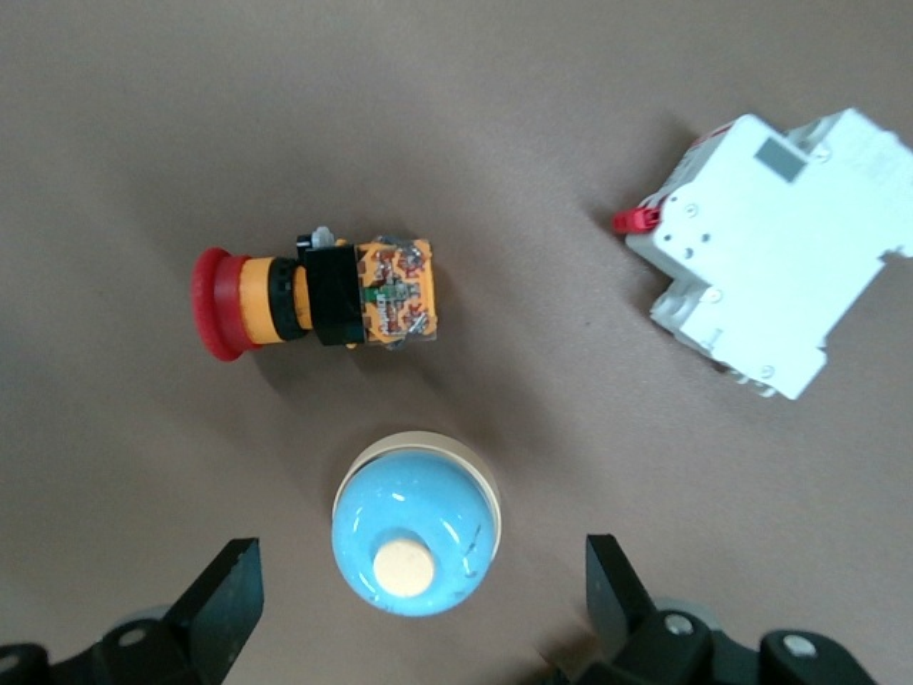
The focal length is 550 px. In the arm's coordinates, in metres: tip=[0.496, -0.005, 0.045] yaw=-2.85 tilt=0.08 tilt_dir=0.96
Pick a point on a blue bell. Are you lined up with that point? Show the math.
Blue bell: pixel (415, 524)
Where the gripper would land: (429, 518)
Offset right in the image ≈ -0.005 m
Offset up in the image ≈ -0.002 m
Image right, in the arm's axes = (cos(yaw), sin(yaw)) = (cos(-2.85), sin(-2.85)) = (-0.958, -0.287)
Image up, in the arm's axes = (-sin(yaw), cos(yaw)) = (0.287, -0.958)
Move = offset right × image right + offset up × image up = -0.005 × (-0.958, -0.287) + (-0.002) × (0.287, -0.958) = (0.004, 0.003) m
Target = tip + move = (0.496, -0.005) + (0.004, 0.003) = (0.500, -0.002) m
Length of the move = √(0.004² + 0.003²) = 0.005 m
Lined up (within 0.02 m)? 0.005 < 0.02, so yes
